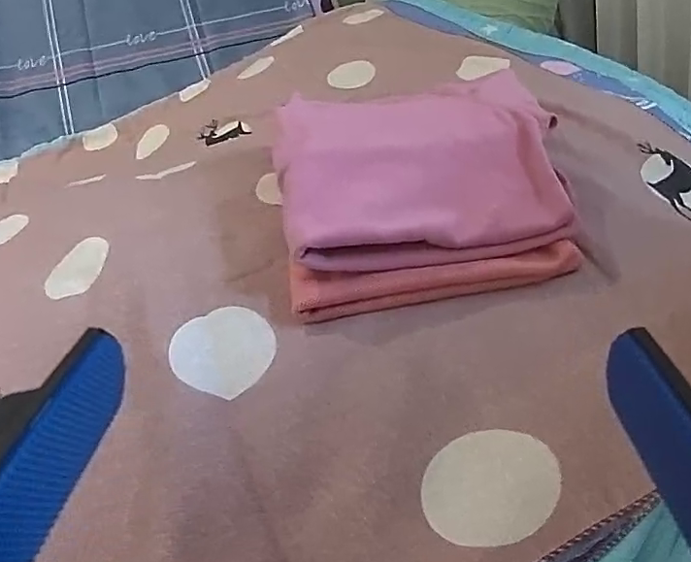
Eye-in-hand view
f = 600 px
**How do pixel (x=216, y=2) and the folded pink clothes seen at (x=419, y=201) compare, which is closer to the camera?**
the folded pink clothes seen at (x=419, y=201)

**How far off is pixel (x=638, y=82) from whoever took this picture?**
62 cm

**Ranking pixel (x=428, y=313) and pixel (x=152, y=33) by distance from the camera, which comes out farther?**
pixel (x=152, y=33)

**I want to know how far pixel (x=359, y=384) is from the camera.**
33 cm

**Give me the range from the camera to pixel (x=681, y=232).**
40 cm

**How far is pixel (x=325, y=311) from me, looking through this camera?**
36 cm

